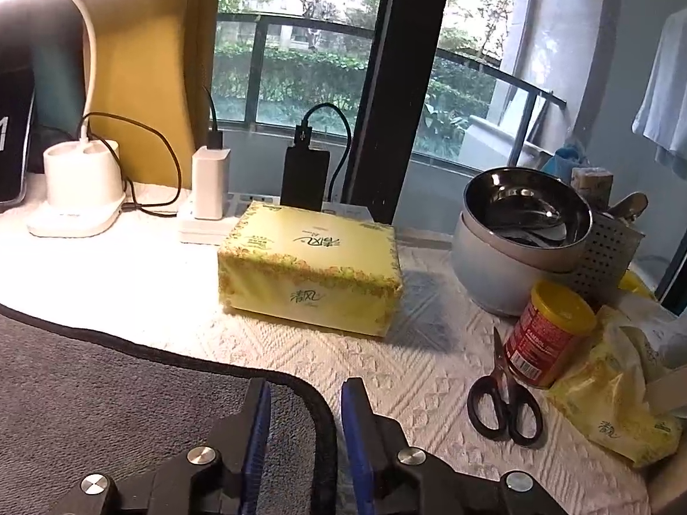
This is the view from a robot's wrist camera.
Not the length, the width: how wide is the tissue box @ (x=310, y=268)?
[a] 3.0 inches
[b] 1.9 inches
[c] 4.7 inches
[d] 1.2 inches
[c] 4.7 inches
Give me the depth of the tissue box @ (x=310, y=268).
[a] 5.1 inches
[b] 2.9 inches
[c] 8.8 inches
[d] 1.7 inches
[c] 8.8 inches
